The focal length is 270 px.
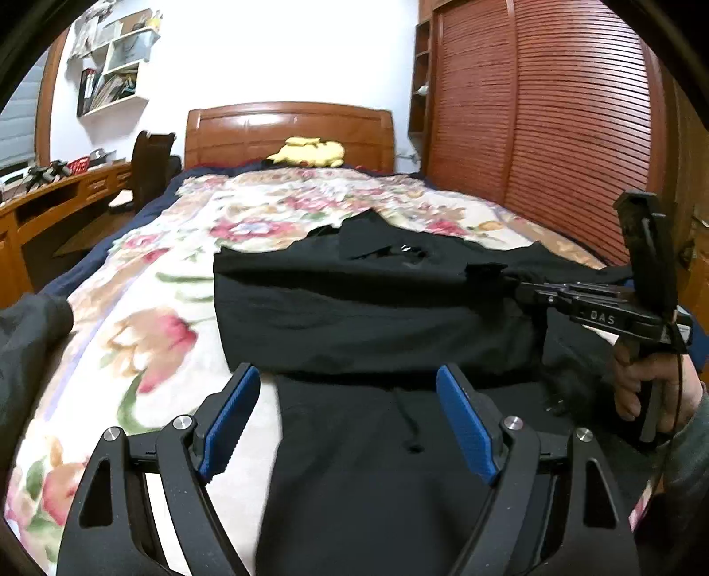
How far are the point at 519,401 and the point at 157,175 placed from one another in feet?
5.106

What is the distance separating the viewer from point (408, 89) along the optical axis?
63.71 inches

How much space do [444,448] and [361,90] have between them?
212.8cm

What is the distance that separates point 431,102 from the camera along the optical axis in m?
1.355

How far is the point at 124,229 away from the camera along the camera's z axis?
0.633 meters

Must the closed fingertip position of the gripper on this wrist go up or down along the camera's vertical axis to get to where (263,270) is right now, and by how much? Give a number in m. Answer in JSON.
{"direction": "up", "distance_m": 0.064}

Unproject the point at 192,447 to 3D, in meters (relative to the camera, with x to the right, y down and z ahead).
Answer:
(-0.045, 0.044, 0.062)

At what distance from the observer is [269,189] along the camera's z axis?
3.655ft

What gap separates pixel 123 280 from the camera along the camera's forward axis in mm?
367

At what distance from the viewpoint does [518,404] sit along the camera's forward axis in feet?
0.693

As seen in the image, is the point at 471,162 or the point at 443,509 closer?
the point at 443,509

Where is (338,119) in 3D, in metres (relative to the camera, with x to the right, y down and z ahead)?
(-0.068, -1.219, 1.588)

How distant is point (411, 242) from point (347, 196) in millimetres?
584

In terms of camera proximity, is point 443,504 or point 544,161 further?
point 544,161

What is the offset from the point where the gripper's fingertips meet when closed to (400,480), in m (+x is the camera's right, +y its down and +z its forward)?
(0.036, 0.089, 0.023)

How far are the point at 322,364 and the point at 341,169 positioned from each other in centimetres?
153.4

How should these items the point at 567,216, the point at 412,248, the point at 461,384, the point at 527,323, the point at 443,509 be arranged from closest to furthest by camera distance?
the point at 461,384 → the point at 443,509 → the point at 527,323 → the point at 412,248 → the point at 567,216

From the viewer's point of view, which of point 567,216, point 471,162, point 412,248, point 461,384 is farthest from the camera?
point 471,162

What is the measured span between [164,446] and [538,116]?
1407 mm

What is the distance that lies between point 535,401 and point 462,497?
13.4cm

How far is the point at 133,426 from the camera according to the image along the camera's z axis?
0.530 feet

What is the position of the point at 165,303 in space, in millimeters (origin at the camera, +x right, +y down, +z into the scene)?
(-256, 8, 323)

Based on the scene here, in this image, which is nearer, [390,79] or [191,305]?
[191,305]

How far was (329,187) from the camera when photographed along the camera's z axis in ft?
3.877

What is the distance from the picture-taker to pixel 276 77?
4.478ft

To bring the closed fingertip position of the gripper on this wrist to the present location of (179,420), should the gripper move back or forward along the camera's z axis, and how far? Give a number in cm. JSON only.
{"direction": "back", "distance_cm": 6.2}

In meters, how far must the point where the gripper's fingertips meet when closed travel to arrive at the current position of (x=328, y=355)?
0.114
